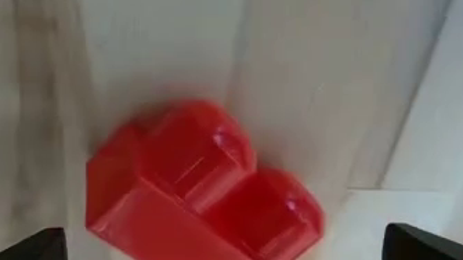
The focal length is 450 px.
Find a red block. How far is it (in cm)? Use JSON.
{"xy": [213, 217], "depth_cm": 11.3}
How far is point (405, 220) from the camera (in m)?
0.163
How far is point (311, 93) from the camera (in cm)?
12.9
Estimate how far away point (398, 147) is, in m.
0.144
